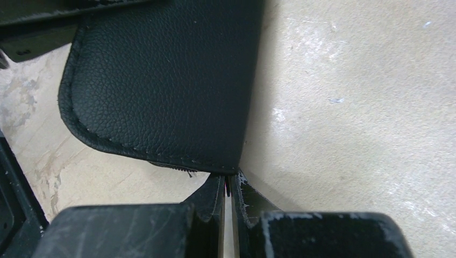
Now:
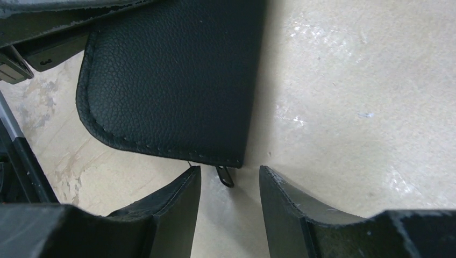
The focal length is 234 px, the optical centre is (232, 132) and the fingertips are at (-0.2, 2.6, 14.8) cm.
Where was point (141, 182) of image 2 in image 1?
[120, 176]
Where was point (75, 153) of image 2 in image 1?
[55, 151]
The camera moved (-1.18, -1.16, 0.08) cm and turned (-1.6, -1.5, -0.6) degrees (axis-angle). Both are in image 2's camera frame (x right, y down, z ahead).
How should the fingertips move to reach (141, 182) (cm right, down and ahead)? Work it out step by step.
Same point in image 1: (120, 176)
Lens distortion: small
With the camera's turn undone = (120, 176) rotated by (1.6, 1.5, 0.6) degrees = (128, 168)
Disparity in y = 168 − 182 = -14 px
Pixels from centre = 168 − 132 = 36 px
Depth = (focal length × move down − pixels from centre × move ahead) / disparity = (234 × (-1.16) − 36 × 0.08) / (-14) = (-271.44 − 2.88) / (-14) = -274.32 / (-14) = 19.6 cm
Right of the camera = (x − centre x) × depth / focal length = (141 − 232) × 19.6 / 234 = -7.6 cm
Down from the camera = (y − centre y) × depth / focal length = (182 − 132) × 19.6 / 234 = 4.2 cm
Offset = (right, down, depth) − fingertips = (-7.6, 4.2, 19.6) − (-0.2, 2.6, 14.8) = (-7.4, 1.6, 4.8) cm
Is that point where the fingertips would close? no
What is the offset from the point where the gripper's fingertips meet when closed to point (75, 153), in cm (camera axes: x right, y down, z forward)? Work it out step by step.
Same point in image 1: (55, 151)
Lens distortion: small
With the camera's turn undone = (55, 151) rotated by (1.6, 1.5, 0.6) degrees = (65, 142)
Disparity in y = 142 − 153 = -11 px
Pixels from centre = 142 − 132 = 10 px
Depth = (focal length × move down − pixels from centre × move ahead) / disparity = (234 × (-1.16) − 10 × 0.08) / (-11) = (-271.44 − 0.8) / (-11) = -272.24 / (-11) = 24.7 cm
Right of the camera ≈ -16.8 cm
Down from the camera ≈ 2.3 cm
Offset = (right, down, depth) − fingertips = (-16.8, 2.3, 24.7) − (-0.2, 2.6, 14.8) = (-16.6, -0.3, 9.9) cm
Is that point where the fingertips would close? no
